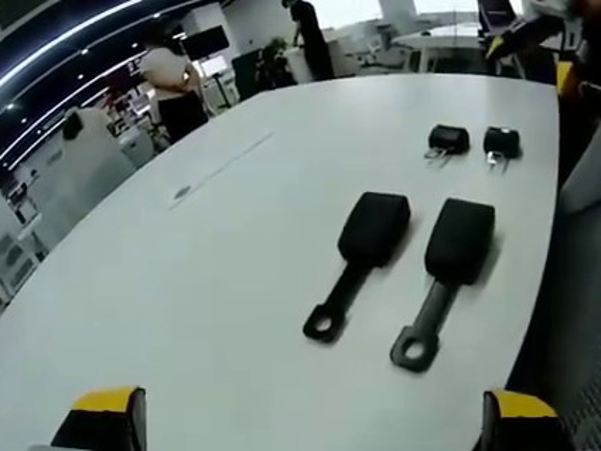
how far away is the point at column 386, row 218 from the camera in this shot
0.261 m
Quick one: depth of the point at column 357, row 44?
3.691 m
From this vantage point, how far off is the point at column 201, row 397?
0.213 m
Estimate depth: the point at column 475, row 424.
0.130 m
How far is the point at column 475, row 424 from the point at column 284, row 57?
3.130 m
Can you tell if the point at column 202, row 174 is closer to the camera than the point at column 284, row 57? Write 1 for yes and 0 for no.
1
